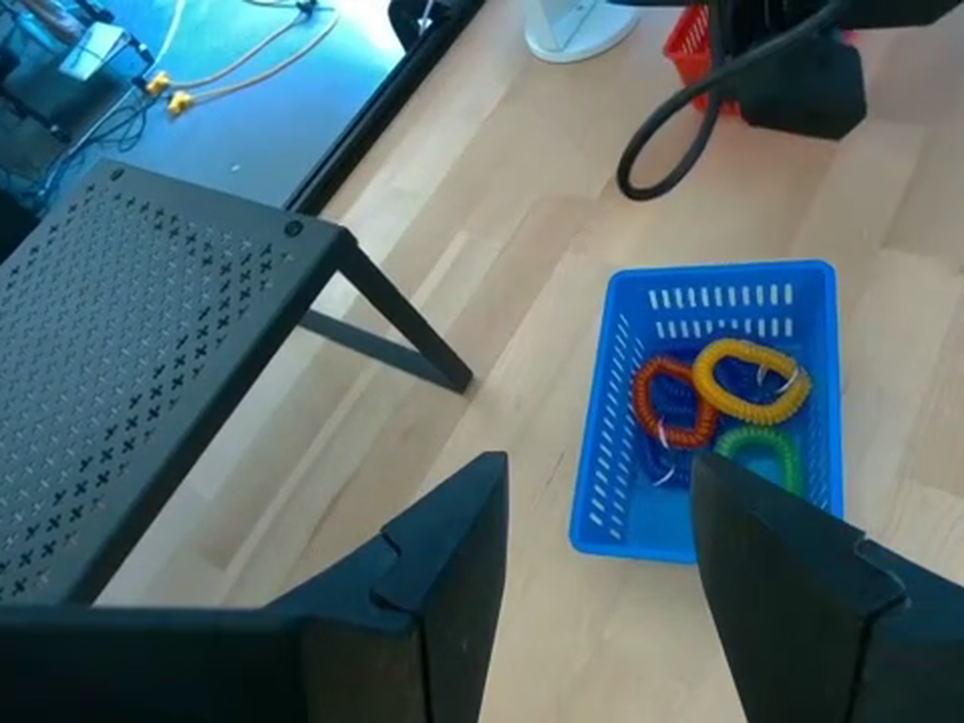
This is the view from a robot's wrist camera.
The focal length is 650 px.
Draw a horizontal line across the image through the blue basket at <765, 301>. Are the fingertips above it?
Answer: no
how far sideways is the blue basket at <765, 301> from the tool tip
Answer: 11 cm to the right
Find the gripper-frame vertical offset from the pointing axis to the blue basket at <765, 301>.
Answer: 3 cm down
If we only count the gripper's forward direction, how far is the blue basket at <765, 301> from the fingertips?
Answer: 24 cm
